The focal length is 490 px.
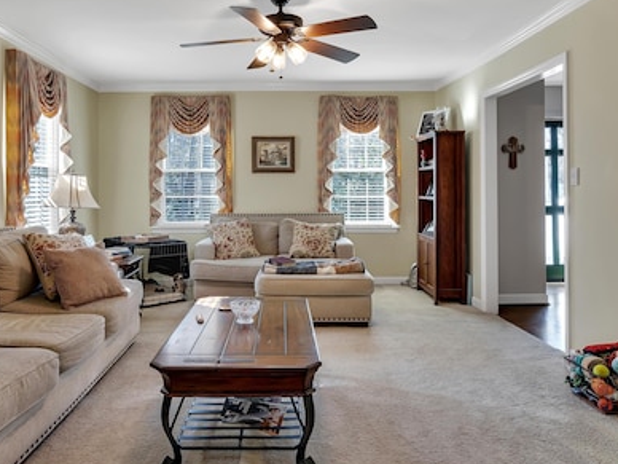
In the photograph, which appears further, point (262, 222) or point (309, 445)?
point (262, 222)

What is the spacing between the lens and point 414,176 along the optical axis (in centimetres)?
642

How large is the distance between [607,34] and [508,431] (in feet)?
8.09

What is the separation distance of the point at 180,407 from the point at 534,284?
4.38 meters

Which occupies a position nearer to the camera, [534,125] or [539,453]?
[539,453]

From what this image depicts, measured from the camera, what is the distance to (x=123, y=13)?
11.5ft

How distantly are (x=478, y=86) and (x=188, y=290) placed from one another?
3977mm

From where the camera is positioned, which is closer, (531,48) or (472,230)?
(531,48)

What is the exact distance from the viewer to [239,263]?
519cm

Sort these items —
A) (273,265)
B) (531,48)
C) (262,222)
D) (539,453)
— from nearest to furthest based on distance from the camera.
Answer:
1. (539,453)
2. (531,48)
3. (273,265)
4. (262,222)

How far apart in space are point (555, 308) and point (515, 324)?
35.9 inches

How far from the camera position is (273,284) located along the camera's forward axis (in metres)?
4.62

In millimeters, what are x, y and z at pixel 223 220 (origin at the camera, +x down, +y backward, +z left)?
(-151, -5990, 1057)

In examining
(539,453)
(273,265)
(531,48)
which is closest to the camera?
(539,453)

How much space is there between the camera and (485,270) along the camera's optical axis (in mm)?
5222

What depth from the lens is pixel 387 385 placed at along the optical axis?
331 cm

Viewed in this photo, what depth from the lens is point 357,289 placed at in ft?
15.0

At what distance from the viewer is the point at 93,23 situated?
3729 millimetres

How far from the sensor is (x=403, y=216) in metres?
6.48

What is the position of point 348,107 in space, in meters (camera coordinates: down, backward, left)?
(-1.61, -6.24, -0.49)

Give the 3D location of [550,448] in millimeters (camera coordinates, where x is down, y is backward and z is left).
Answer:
(1050, -2582, -1176)

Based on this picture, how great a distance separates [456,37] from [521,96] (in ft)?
4.96

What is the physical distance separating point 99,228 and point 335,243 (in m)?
3.06
